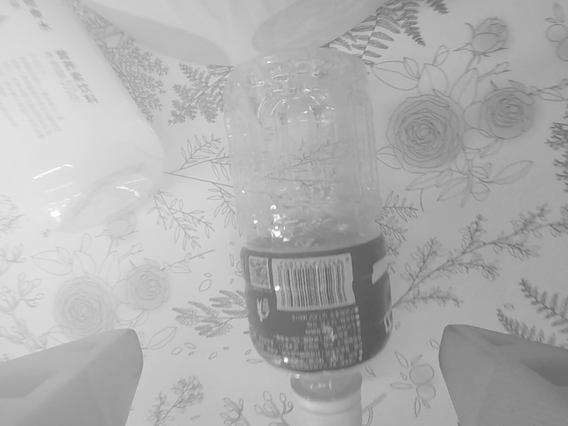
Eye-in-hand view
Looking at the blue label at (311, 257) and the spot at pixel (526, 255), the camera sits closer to the blue label at (311, 257).
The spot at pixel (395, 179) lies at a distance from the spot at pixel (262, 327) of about 10.3cm.
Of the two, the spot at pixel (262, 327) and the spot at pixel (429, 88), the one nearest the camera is the spot at pixel (262, 327).
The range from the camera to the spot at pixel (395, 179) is 18.3cm.
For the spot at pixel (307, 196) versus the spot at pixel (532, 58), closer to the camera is the spot at pixel (307, 196).
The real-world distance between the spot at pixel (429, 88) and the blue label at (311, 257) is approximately 11.8cm.
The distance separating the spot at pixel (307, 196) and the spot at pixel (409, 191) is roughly 7.1cm.
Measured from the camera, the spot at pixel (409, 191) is 18.3cm away.
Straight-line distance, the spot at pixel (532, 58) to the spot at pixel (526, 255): 10.1cm.
